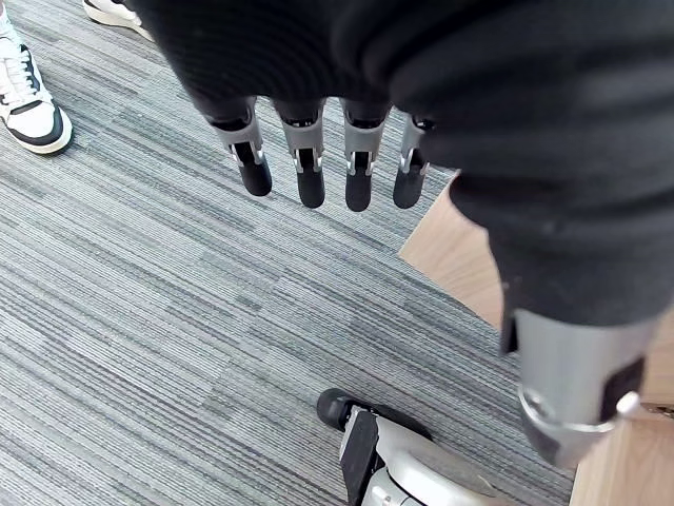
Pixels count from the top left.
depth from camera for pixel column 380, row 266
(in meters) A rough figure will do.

0.61

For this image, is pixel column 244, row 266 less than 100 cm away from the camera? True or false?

true

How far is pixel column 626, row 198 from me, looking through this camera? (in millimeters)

39

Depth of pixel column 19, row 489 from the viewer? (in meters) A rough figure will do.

0.45

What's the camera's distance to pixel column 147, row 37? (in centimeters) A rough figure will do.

73

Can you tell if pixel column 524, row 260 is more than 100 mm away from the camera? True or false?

false

